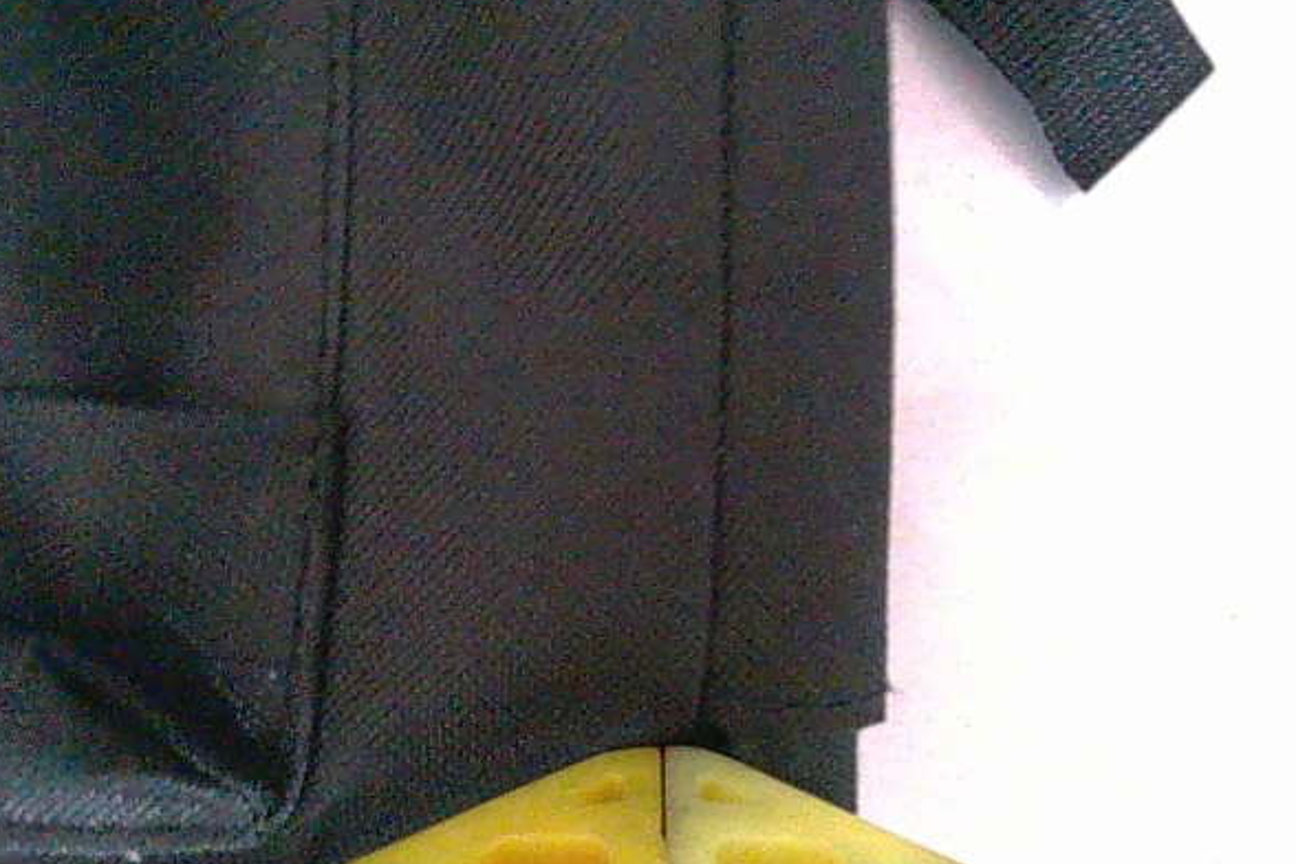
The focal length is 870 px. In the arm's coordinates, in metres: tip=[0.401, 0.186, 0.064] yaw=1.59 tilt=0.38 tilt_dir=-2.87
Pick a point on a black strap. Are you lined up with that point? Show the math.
Black strap: at (1085, 34)
Going straight down, the gripper lands at: (673, 747)
Error right in the picture ~ 0.053 m
Error up in the picture ~ 0.091 m
Picture right, in the arm's axes = (cos(yaw), sin(yaw)) = (cos(1.59), sin(1.59)) = (-0.019, 1.000)
Picture up, in the arm's axes = (-sin(yaw), cos(yaw)) = (-1.000, -0.019)
Move = error right * picture right + error up * picture up = 0.053 * (-0.019, 1.000) + 0.091 * (-1.000, -0.019) = (-0.092, 0.051) m
New position = tip + move = (0.401, 0.186) + (-0.092, 0.051) = (0.309, 0.237) m
Length of the move = sqrt((-0.092)**2 + 0.051**2) = 0.105 m
Lined up (within 0.02 m)? 0.105 >= 0.02, so no
